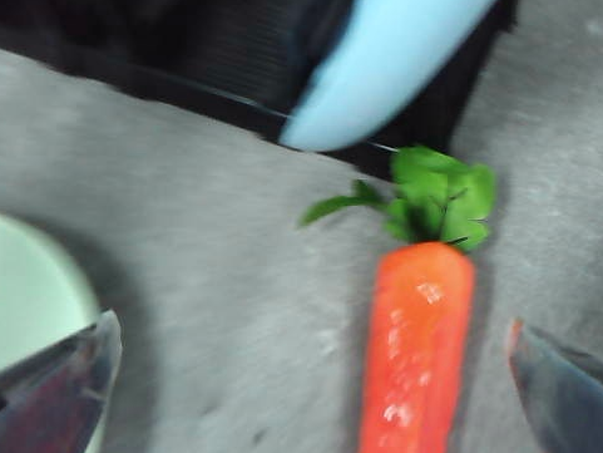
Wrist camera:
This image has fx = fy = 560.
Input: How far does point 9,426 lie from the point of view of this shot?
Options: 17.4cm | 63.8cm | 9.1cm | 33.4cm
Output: 9.1cm
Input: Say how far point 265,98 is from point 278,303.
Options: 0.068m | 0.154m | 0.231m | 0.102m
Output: 0.102m
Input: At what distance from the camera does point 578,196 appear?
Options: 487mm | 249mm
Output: 249mm
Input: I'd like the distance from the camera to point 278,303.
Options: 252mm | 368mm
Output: 252mm
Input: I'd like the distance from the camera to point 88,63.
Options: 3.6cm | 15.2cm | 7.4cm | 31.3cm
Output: 31.3cm
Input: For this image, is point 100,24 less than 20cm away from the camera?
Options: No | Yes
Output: No
